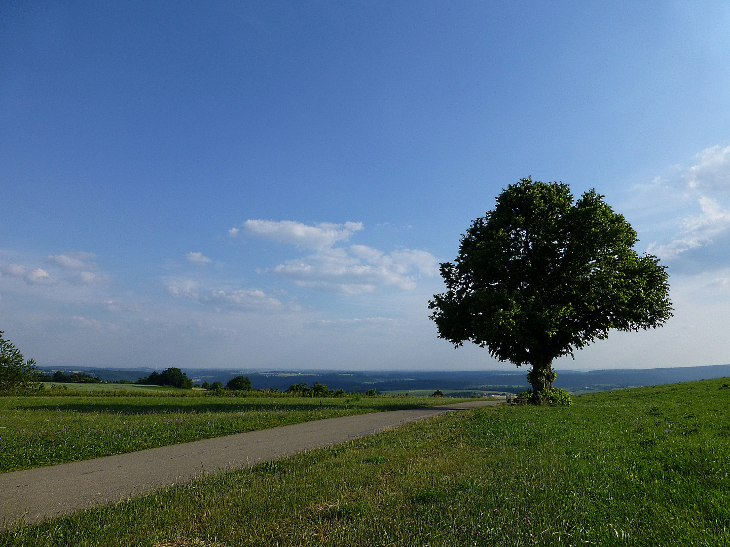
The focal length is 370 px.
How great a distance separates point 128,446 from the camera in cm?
1220

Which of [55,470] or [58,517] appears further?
[55,470]

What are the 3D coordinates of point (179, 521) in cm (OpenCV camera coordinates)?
(-282, 377, 554)

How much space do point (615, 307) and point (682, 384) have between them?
25.4 m

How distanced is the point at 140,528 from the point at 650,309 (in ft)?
107

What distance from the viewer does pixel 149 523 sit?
216 inches

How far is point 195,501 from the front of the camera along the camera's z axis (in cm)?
650

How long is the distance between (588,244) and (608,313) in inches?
220

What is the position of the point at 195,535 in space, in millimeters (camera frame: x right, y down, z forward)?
(-2337, 3615, 5035)

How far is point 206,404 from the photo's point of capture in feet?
101

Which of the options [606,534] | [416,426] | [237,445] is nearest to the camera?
[606,534]

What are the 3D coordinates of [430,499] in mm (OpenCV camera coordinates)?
(1079, 3742, 6055)

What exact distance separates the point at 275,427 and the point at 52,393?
1453 inches

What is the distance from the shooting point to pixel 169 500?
6590mm

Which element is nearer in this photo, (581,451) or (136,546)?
(136,546)

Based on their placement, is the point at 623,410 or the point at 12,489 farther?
the point at 623,410

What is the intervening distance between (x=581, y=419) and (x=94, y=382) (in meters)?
77.3

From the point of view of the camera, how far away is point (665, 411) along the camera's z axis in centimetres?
1697

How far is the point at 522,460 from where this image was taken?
27.3 feet

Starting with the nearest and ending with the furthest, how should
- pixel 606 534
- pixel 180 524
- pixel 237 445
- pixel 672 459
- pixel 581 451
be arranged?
pixel 606 534 → pixel 180 524 → pixel 672 459 → pixel 581 451 → pixel 237 445

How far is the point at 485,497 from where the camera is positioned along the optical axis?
5969 millimetres

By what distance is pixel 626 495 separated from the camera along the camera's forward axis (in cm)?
575

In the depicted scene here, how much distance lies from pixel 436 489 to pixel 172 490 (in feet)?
16.9
